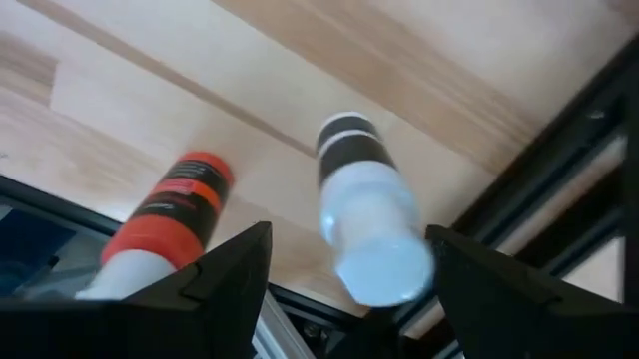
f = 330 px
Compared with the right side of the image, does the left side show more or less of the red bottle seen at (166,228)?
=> More.
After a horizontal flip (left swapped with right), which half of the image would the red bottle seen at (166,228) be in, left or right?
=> Right.
